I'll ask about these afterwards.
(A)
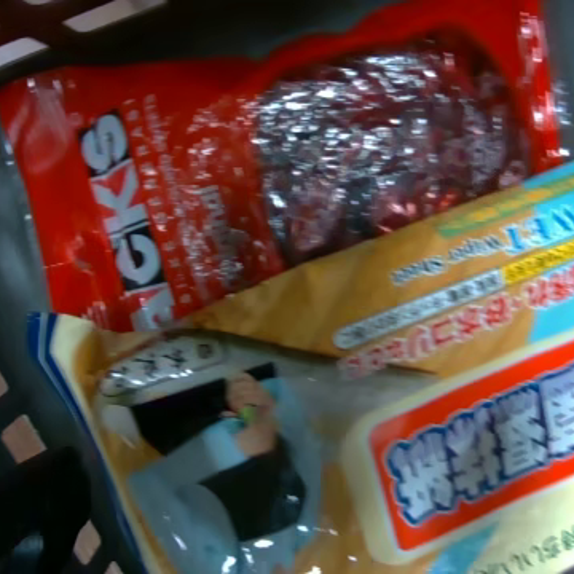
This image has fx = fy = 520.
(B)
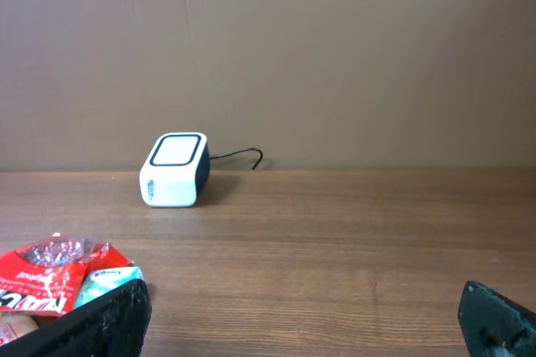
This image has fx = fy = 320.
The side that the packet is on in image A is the right.
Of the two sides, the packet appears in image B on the left.
